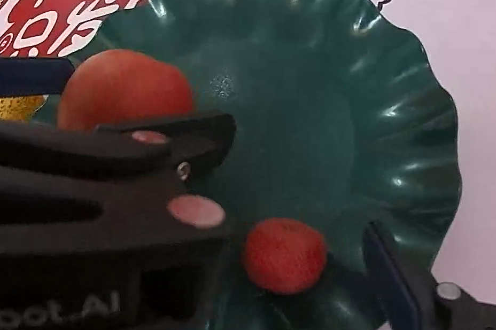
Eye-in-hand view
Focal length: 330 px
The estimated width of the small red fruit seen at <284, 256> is 3 cm.
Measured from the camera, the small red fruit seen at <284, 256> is 12 cm away.
